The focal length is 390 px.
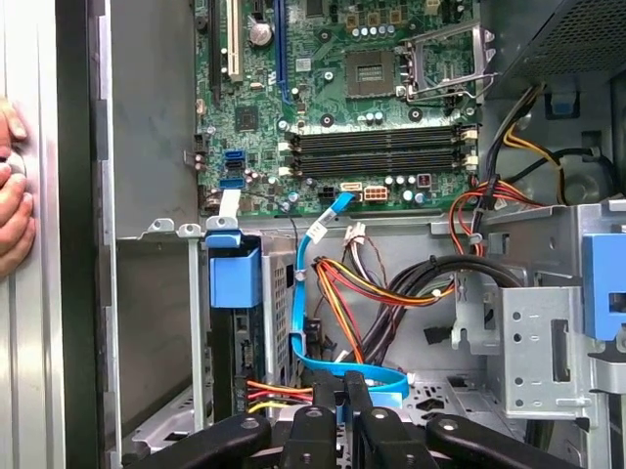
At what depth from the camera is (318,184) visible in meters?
0.339

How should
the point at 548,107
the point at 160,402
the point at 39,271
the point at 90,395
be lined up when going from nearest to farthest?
the point at 90,395 → the point at 160,402 → the point at 548,107 → the point at 39,271

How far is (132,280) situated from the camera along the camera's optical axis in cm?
25.4

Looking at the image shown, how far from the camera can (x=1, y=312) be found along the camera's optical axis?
1.311ft

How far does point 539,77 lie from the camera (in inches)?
11.41

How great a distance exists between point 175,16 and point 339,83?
15.3 centimetres

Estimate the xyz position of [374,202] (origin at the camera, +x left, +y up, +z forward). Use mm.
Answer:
(-52, 32, 332)

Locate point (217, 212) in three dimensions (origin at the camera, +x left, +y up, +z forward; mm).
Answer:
(86, 24, 349)

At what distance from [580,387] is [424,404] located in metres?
0.139

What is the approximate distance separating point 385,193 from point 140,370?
22.4 centimetres

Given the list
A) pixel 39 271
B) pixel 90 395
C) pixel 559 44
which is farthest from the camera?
pixel 39 271

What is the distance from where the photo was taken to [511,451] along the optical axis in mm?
92

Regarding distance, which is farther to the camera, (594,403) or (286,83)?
(286,83)

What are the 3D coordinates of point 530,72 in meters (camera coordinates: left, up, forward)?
(-0.159, 0.122, 0.279)

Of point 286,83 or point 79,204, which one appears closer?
point 79,204

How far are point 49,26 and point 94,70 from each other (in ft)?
0.929

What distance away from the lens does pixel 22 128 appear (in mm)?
397

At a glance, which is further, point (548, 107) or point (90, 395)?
point (548, 107)

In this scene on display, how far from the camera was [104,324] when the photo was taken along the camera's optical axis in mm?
200

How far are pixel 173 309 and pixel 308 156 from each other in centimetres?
17.0

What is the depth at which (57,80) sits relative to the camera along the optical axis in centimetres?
19.9

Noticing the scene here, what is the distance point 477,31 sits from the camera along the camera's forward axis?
0.976 feet

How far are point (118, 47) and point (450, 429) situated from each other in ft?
0.942
